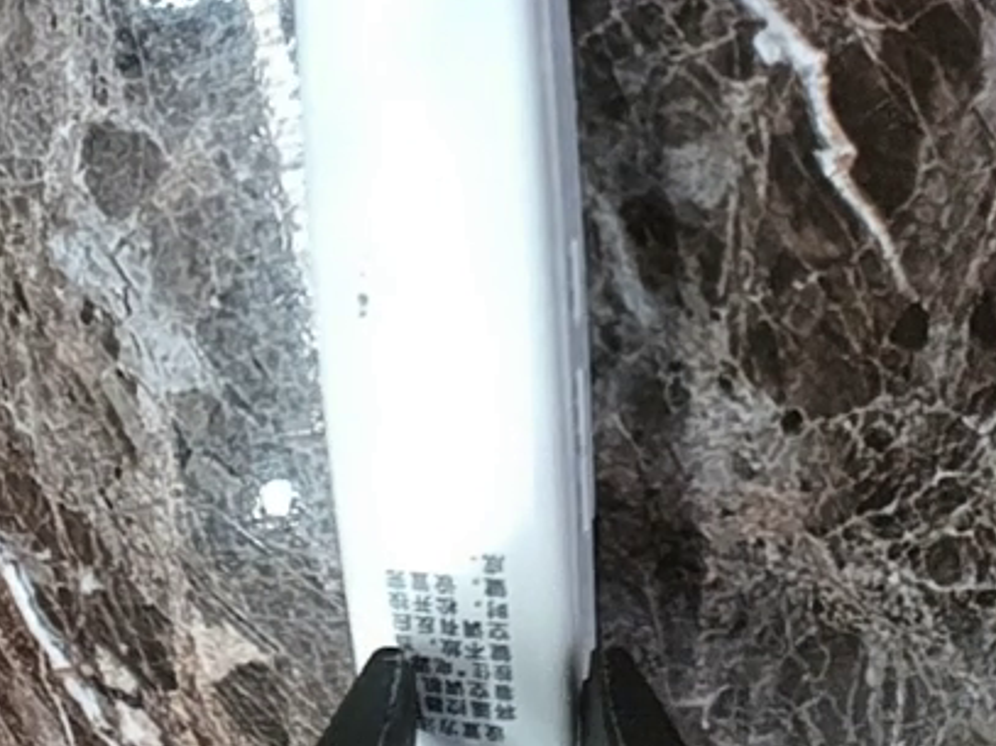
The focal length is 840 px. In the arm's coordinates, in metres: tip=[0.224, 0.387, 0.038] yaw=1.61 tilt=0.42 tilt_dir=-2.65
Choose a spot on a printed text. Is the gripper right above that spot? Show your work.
Printed text: at (468, 668)
Going straight down, the gripper lands at: (503, 684)
Gap right in the picture ~ -0.004 m
Gap up in the picture ~ 0.003 m
Picture right, in the arm's axes = (cos(yaw), sin(yaw)) = (cos(1.61), sin(1.61)) = (-0.039, 0.999)
Picture up, in the arm's axes = (-sin(yaw), cos(yaw)) = (-0.999, -0.039)
Move = gap right * picture right + gap up * picture up = -0.004 * (-0.039, 0.999) + 0.003 * (-0.999, -0.039) = (-0.003, -0.004) m
Goal = tip + move = (0.224, 0.387) + (-0.003, -0.004) = (0.221, 0.383) m
Length of the move = sqrt((-0.003)**2 + (-0.004)**2) = 0.005 m
Lined up (within 0.02 m)? 0.005 < 0.02, so yes
